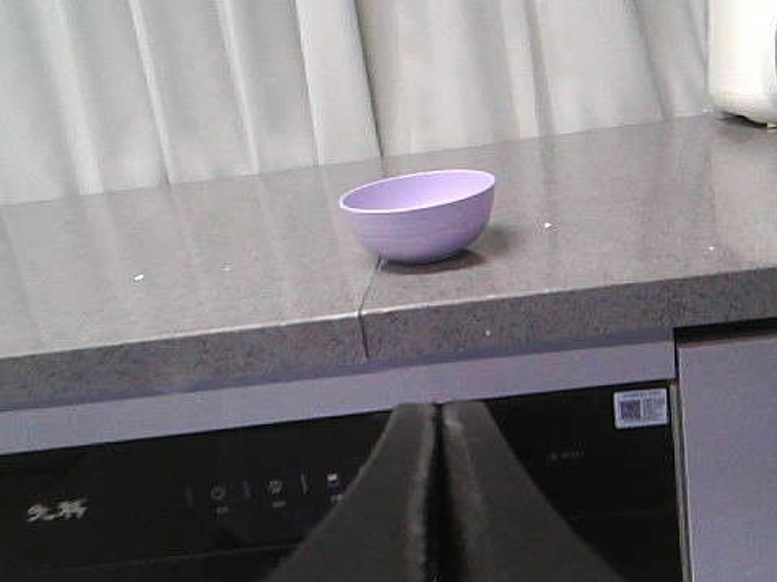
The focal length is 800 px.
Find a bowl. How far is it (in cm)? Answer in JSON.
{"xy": [418, 217], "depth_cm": 61.9}
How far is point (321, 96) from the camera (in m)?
1.169
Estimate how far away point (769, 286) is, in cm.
56.5
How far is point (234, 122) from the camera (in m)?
1.210
